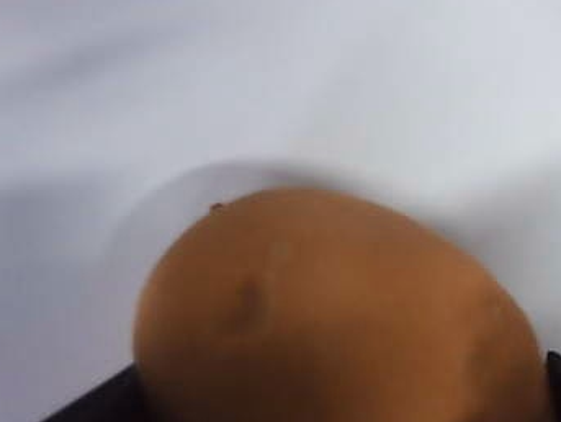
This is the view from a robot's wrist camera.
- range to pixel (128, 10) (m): 0.177
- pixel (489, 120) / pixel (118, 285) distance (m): 0.090
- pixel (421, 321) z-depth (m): 0.113
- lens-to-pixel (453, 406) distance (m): 0.108
